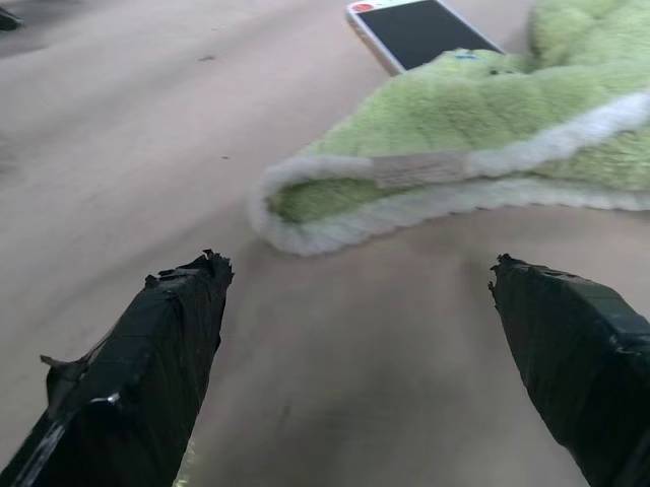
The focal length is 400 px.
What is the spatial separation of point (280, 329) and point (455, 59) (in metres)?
0.129

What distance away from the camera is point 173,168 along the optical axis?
15.1cm

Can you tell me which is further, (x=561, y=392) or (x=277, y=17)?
(x=277, y=17)

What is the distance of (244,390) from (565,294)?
0.072 meters

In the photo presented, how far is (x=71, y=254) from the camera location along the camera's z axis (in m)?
0.126

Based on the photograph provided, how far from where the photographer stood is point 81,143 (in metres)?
0.165

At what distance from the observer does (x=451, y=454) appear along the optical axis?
83 mm

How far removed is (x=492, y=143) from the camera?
0.408ft

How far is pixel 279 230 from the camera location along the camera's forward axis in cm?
12.1

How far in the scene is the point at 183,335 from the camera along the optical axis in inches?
2.85

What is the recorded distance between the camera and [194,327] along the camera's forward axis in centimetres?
7.8

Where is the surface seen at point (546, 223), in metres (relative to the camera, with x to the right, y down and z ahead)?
(0.072, -0.006, 0.125)

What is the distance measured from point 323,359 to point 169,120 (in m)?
0.128

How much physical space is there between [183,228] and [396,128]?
3.06 inches

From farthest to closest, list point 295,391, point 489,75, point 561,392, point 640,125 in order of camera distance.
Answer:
point 489,75, point 640,125, point 295,391, point 561,392

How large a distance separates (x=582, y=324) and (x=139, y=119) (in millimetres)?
177

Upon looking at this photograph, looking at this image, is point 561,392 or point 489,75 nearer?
point 561,392

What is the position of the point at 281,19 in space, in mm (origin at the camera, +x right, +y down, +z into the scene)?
(-22, -131, 232)

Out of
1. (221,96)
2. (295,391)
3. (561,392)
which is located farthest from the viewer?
(221,96)

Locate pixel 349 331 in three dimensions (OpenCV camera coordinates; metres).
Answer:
(0.008, 0.023, 0.105)

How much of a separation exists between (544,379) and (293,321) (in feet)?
0.196

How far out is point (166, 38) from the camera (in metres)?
0.222

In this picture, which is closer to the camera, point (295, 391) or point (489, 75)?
point (295, 391)
